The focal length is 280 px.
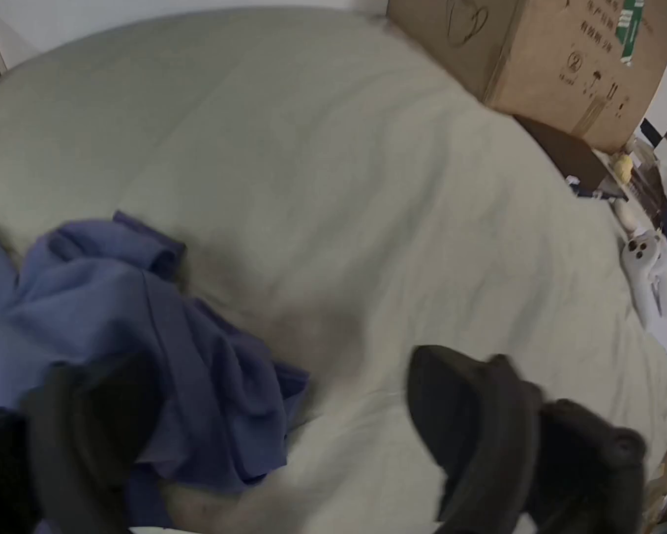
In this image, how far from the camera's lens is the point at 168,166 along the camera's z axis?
0.630 feet

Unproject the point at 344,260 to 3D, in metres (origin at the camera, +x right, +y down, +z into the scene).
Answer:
(0.007, -0.004, 0.179)

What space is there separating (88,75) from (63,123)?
7.18 inches

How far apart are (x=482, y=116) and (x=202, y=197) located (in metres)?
0.380

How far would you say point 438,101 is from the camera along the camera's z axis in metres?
0.321

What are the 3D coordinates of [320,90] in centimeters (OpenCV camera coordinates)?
(-0.8, -20.5, 28.5)

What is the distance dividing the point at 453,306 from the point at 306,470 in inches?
5.08

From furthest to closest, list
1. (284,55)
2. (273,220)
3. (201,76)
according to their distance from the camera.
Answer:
(284,55) > (201,76) > (273,220)

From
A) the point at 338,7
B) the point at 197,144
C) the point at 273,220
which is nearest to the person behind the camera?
the point at 273,220

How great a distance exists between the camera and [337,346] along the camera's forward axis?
5.99 inches

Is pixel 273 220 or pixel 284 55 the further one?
pixel 284 55

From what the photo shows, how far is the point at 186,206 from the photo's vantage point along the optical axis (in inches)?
6.94

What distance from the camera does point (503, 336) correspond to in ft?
0.566

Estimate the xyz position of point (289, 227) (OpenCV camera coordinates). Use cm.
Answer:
(-2.9, -2.6, 18.3)

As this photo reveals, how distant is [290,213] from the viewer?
0.619 feet

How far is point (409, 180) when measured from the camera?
226 mm

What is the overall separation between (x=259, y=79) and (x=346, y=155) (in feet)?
0.568

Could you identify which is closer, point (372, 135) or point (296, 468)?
point (296, 468)

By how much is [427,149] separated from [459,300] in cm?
15.5

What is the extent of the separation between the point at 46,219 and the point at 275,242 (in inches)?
7.95

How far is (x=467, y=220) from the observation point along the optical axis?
0.216m

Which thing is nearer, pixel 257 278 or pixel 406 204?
pixel 257 278

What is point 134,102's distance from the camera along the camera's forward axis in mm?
234
